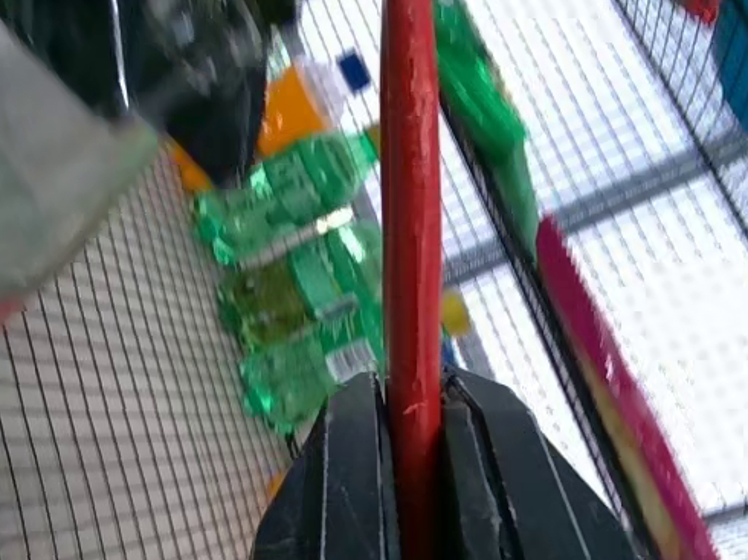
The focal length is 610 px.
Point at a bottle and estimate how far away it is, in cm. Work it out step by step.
Position in the image: (316, 176)
Edge pixels: (275, 156), (309, 222)
Apparent span = sqrt((309 - 275)^2 + (222 - 156)^2) = 74 px
True span ≈ 5.5 cm
Depth = focal length * true span / apparent span = 610 * 5.5 / 74 = 45.3 cm
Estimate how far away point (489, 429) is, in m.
0.074
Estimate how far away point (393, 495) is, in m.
0.068
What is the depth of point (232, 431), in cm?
41.3
